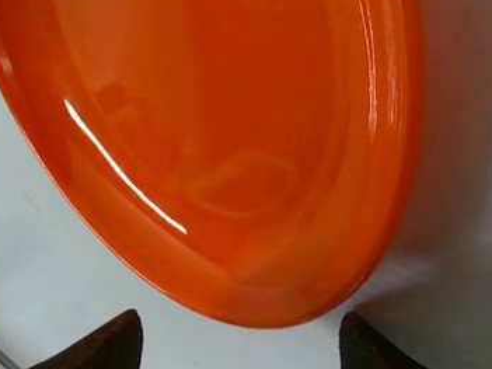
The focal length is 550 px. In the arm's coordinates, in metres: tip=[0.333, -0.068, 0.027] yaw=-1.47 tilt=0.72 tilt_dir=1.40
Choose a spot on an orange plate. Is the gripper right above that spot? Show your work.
Orange plate: pixel (210, 80)
Where the gripper would land: (243, 321)
Error right in the image ≈ -0.019 m
Error up in the image ≈ 0.058 m
Image right, in the arm's axes = (cos(yaw), sin(yaw)) = (cos(-1.47), sin(-1.47)) = (0.101, -0.995)
Image up, in the arm's axes = (-sin(yaw), cos(yaw)) = (0.995, 0.101)
Move = error right · image right + error up · image up = -0.019 · (0.101, -0.995) + 0.058 · (0.995, 0.101) = (0.056, 0.025) m
Target = tip + move = (0.333, -0.068) + (0.056, 0.025) = (0.389, -0.043) m
Length of the move = √(0.056² + 0.025²) = 0.061 m
Lined up (within 0.02 m)? 0.061 ≥ 0.02, so no
